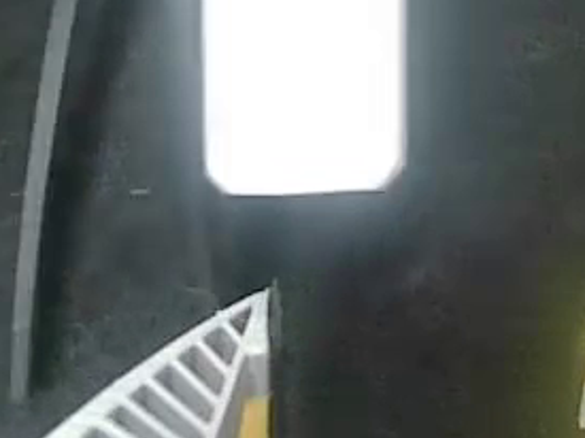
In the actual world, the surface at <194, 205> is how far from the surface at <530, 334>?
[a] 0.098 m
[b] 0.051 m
b
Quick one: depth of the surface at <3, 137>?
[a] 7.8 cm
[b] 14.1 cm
b
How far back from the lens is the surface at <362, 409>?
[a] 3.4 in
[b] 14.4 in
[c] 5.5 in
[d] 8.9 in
c
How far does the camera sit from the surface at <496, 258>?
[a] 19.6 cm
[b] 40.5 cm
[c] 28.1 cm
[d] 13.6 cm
d
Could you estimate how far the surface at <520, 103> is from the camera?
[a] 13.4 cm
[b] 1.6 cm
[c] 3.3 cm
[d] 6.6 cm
a
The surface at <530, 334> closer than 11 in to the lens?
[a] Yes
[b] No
a
